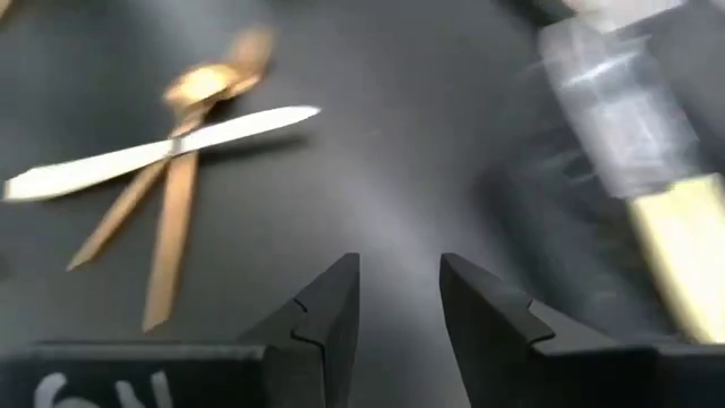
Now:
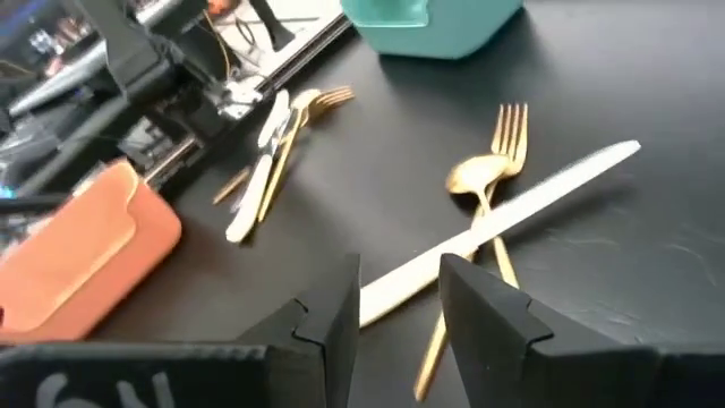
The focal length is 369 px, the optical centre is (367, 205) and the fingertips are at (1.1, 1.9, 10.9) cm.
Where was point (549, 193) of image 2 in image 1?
[254, 126]
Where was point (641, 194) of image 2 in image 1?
[323, 144]
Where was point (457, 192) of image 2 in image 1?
[167, 102]
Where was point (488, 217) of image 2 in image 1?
[193, 132]
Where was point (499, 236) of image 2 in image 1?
[195, 151]
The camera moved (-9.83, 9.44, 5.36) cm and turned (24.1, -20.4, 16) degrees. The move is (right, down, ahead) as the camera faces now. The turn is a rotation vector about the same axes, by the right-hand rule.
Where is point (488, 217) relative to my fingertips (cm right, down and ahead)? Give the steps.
In image 1: (193, 132)
Lens distortion: small
With the camera's turn undone = (193, 132) rotated by (-24.1, 20.4, -16) degrees = (342, 319)
Parallax in x = 342 - 488 = -146 px
Pixels from centre = 342 - 367 = -25 px
Depth = (focal length · move right - pixels from centre · move ahead) / parallax = (369 · (-9.83) - (-25) · 5.36) / (-146) = (-3627.27 - (-134)) / (-146) = -3493.27 / (-146) = 23.9 cm
Right of the camera = (x - centre x) · depth / focal length = (488 - 367) · 23.9 / 369 = 7.8 cm
Down from the camera = (y - centre y) · depth / focal length = (217 - 205) · 23.9 / 369 = 0.8 cm
From the fingertips = (right, down, depth) - fingertips = (7.8, 0.8, 23.9) - (1.1, 1.9, 10.9) = (6.7, -1.1, 13.0) cm
Between the fingers? no
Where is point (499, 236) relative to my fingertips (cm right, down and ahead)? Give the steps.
In image 1: (195, 151)
Lens distortion: small
With the camera's turn undone = (195, 151) rotated by (-24.1, 20.4, -16) degrees = (347, 337)
Parallax in x = 347 - 499 = -152 px
Pixels from centre = 347 - 367 = -20 px
Depth = (focal length · move right - pixels from centre · move ahead) / parallax = (369 · (-9.83) - (-20) · 5.36) / (-152) = (-3627.27 - (-107.2)) / (-152) = -3520.07 / (-152) = 23.2 cm
Right of the camera = (x - centre x) · depth / focal length = (499 - 367) · 23.2 / 369 = 8.3 cm
Down from the camera = (y - centre y) · depth / focal length = (236 - 205) · 23.2 / 369 = 1.9 cm
From the fingertips = (right, down, depth) - fingertips = (8.3, 1.9, 23.2) - (1.1, 1.9, 10.9) = (7.2, 0.0, 12.3) cm
Between the fingers? no
